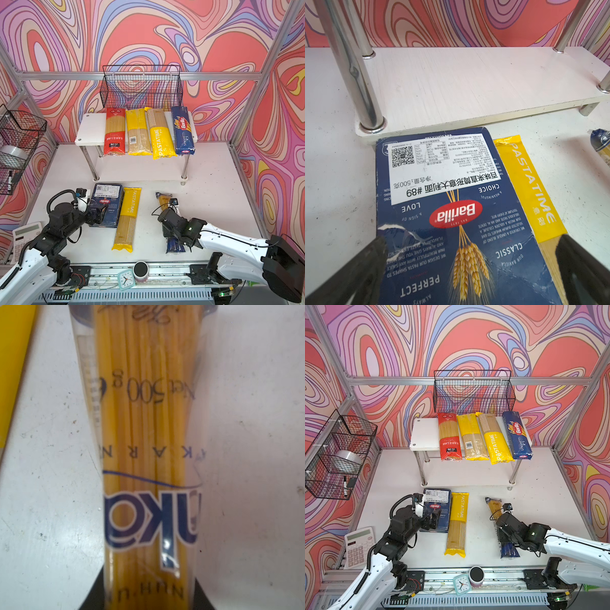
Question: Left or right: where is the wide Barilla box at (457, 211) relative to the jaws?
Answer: Left.

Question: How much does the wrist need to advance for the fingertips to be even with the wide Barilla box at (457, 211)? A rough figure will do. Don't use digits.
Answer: Six centimetres.

